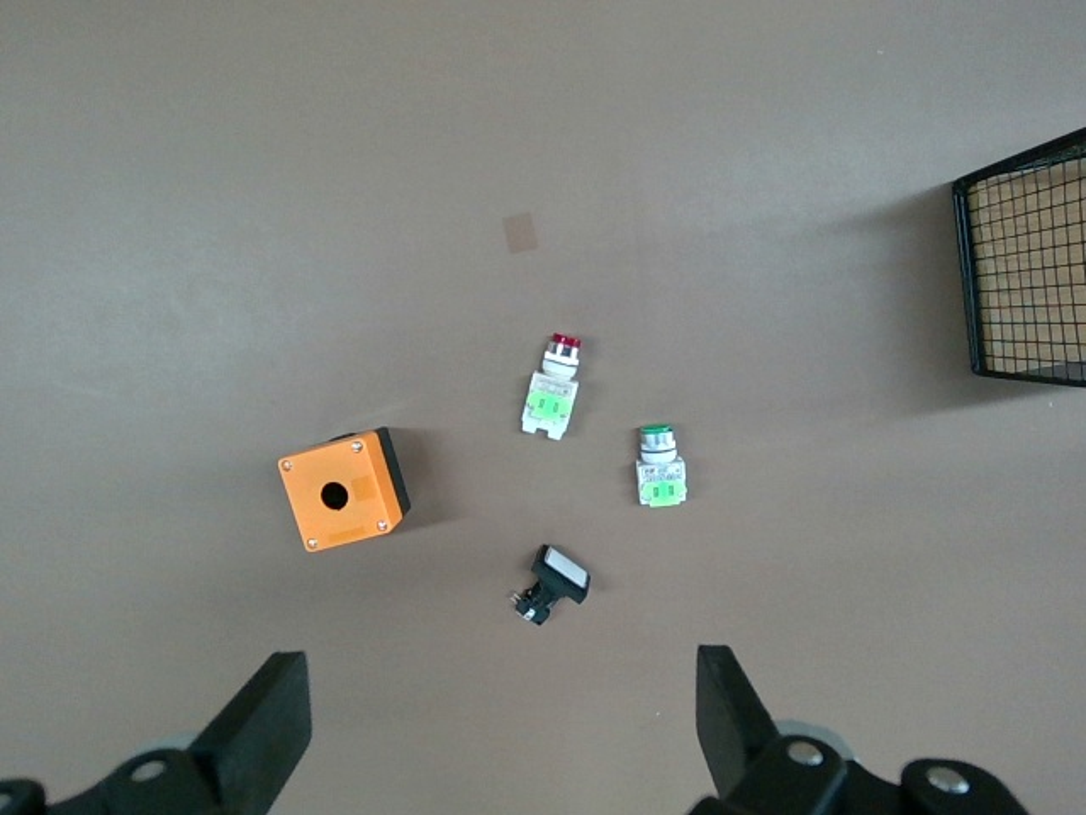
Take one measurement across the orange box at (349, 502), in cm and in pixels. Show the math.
Real size ≈ 7.8 cm
Opposite edges: (331, 441), (361, 539)
Size in pixels = √((361 - 331)² + (539 - 441)²) = 102 px
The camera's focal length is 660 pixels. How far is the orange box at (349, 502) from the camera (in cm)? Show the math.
Distance = focal length × real size / size in pixels = 660 × 7.8 / 102 = 50.5 cm
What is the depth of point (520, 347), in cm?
54.4
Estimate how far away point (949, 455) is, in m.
0.541
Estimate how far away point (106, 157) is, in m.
0.536
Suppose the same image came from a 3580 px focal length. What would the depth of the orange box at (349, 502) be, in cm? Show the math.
Distance = focal length × real size / size in pixels = 3580 × 7.8 / 102 = 273.8 cm
